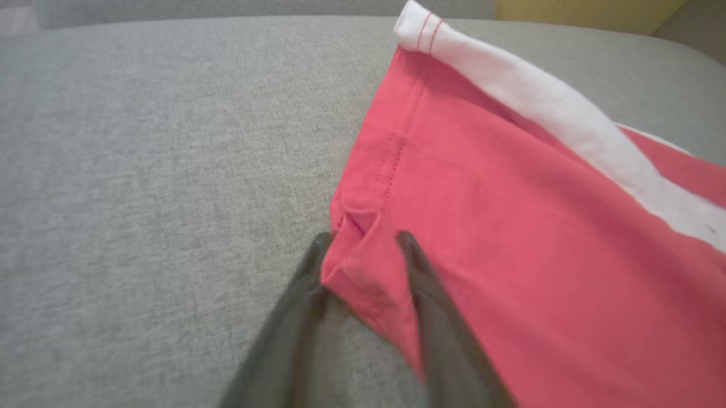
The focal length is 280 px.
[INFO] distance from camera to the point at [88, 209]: 9 cm
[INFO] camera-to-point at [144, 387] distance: 7 cm
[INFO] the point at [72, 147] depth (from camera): 10 cm
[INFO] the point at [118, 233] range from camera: 9 cm
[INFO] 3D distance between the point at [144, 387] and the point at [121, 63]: 14 cm
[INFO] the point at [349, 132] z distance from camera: 13 cm
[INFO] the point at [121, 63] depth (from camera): 13 cm
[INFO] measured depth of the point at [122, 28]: 14 cm
